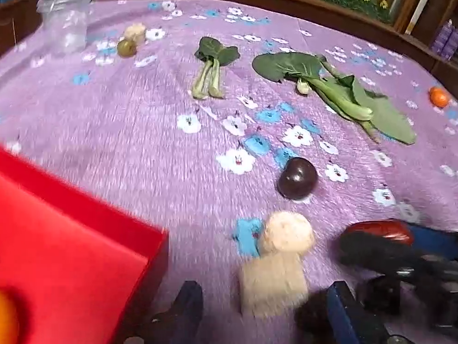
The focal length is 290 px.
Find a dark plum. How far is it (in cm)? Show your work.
Location: (297, 179)
Edges: (286, 199), (309, 161)
Size in pixels = sqrt((309 - 286)^2 + (199 - 161)^2) = 44 px
True size ≈ 3.0 cm
Depth = focal length * true size / size in pixels = 290 * 3.0 / 44 = 19.8 cm
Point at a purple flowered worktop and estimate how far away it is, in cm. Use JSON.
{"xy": [127, 140], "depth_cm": 19.1}
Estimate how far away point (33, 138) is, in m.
0.168
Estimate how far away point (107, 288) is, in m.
0.124
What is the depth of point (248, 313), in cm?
13.5
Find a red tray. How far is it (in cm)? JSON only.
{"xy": [57, 233], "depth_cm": 13.0}
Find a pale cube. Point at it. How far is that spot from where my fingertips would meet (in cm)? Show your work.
Where the fingertips would meet: pixel (265, 287), depth ≈ 13.1 cm
Pale cube: pixel (272, 288), depth ≈ 12.4 cm
Forward = object depth - fingertip depth = 12.4 - 13.1 = -0.7 cm
Right of the fingertips ≈ 0.3 cm
Down from the fingertips ≈ -0.1 cm
Total distance = sqrt(forward^2 + right^2 + down^2) = sqrt((-0.7)^2 + 0.3^2 + (-0.1)^2) = 0.8 cm
